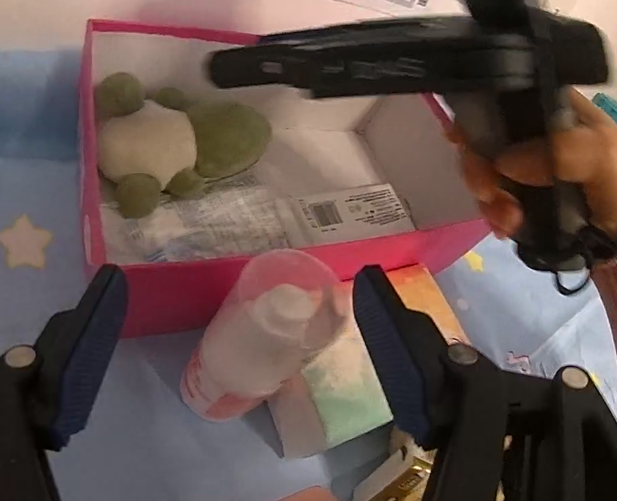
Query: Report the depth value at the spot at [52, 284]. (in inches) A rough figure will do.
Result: 9 inches
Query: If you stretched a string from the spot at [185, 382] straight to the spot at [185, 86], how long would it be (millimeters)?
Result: 207 millimeters
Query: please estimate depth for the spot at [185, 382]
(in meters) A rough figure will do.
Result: 0.21 meters
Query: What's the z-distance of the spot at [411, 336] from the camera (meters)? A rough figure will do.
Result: 0.09 meters
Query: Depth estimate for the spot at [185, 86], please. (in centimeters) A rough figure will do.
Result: 28 centimeters
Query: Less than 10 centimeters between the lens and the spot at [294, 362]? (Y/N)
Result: N
